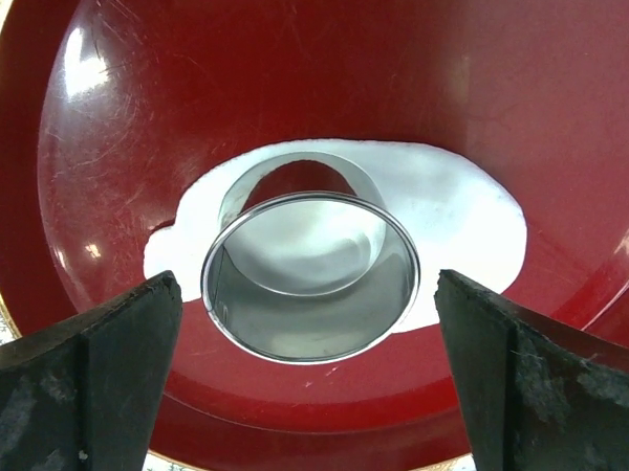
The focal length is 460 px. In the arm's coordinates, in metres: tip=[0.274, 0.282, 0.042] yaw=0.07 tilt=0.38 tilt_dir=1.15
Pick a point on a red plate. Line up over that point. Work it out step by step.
Red plate: pixel (557, 72)
Where the gripper would land: (293, 231)
Error right in the picture ≈ 0.101 m
Error up in the picture ≈ 0.054 m
Picture right, in the arm's axes = (cos(yaw), sin(yaw)) = (cos(0.07), sin(0.07)) = (0.998, 0.070)
Picture up, in the arm's axes = (-sin(yaw), cos(yaw)) = (-0.070, 0.998)
Move = error right × picture right + error up × picture up = 0.101 × (0.998, 0.070) + 0.054 × (-0.070, 0.998) = (0.097, 0.061) m
Target = tip + move = (0.274, 0.282) + (0.097, 0.061) = (0.371, 0.343) m
Length of the move = √(0.097² + 0.061²) = 0.115 m
Lined up before moving (within 0.02 m)? 0.115 ≥ 0.02, so no
